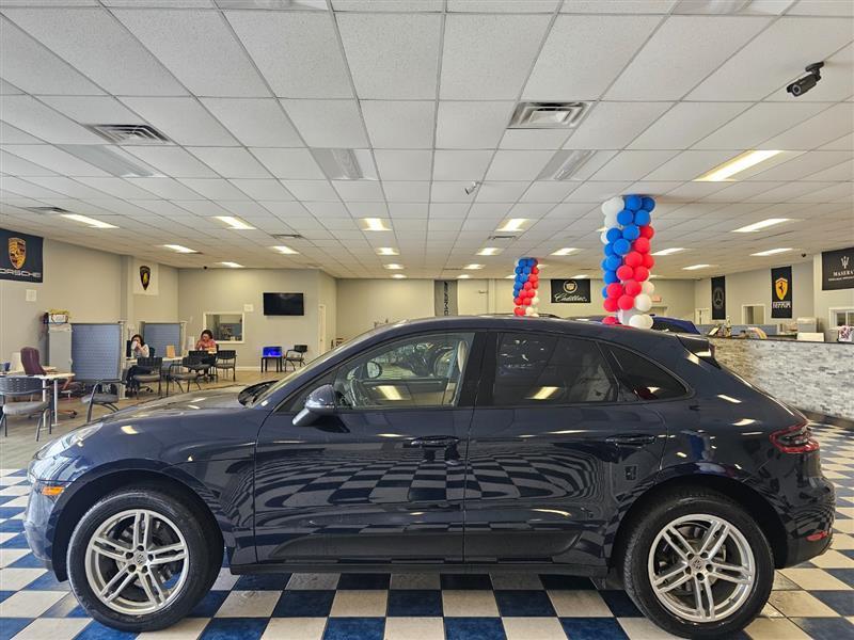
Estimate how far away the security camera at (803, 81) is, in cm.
294.3
